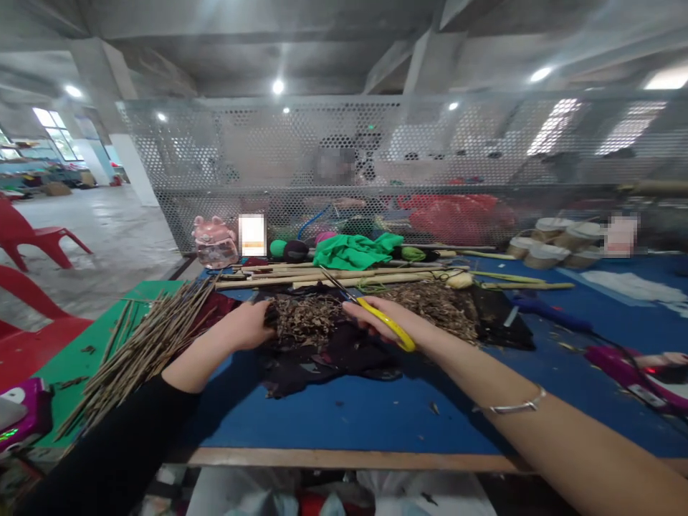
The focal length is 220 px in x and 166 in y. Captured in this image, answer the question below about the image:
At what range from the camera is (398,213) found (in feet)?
3.699

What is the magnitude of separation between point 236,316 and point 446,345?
255 millimetres

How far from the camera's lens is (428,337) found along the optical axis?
29.4 cm

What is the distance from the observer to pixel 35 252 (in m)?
1.928

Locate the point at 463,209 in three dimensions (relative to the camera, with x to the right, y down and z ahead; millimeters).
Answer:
(381, -217, 867)

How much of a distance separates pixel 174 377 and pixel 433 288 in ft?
1.682

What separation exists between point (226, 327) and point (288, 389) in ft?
0.518

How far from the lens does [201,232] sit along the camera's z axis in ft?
1.687

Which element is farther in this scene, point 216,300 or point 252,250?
point 252,250

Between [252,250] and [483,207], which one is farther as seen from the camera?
[483,207]

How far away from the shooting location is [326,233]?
64.0cm

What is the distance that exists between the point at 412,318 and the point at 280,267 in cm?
35.2

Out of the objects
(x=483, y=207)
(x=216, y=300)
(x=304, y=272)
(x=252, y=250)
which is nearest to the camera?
(x=216, y=300)

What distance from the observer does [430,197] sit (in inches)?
35.63

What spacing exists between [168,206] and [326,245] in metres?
0.489

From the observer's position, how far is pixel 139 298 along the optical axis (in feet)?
1.402

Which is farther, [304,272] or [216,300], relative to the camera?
[304,272]

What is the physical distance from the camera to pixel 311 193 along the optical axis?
116.4 centimetres

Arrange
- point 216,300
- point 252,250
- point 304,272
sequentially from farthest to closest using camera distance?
point 252,250 > point 304,272 > point 216,300

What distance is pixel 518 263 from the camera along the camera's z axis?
0.802m

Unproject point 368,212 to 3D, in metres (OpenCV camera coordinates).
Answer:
(0.102, -0.277, 1.091)

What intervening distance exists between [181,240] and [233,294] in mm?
357

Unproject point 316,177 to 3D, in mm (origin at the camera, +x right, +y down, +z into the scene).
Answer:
(-155, -586, 1227)
